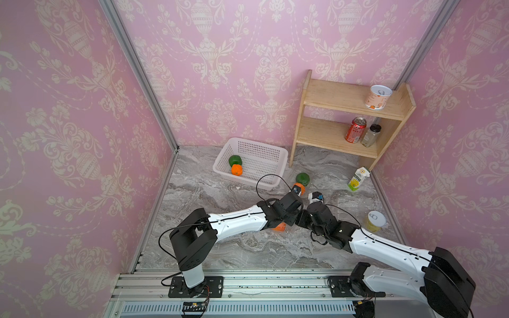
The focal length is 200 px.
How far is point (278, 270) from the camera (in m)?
0.82
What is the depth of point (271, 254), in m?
0.83
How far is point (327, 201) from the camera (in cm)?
99.1
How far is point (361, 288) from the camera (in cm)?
65.1
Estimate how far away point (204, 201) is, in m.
0.99
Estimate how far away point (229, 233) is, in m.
0.50
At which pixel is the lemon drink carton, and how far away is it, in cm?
(355, 181), 97.4 cm
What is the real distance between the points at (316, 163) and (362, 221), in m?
0.39
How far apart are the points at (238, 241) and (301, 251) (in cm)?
27.3
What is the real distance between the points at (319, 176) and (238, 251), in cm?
57.1
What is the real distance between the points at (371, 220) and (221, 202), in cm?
69.1
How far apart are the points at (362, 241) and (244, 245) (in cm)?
48.8
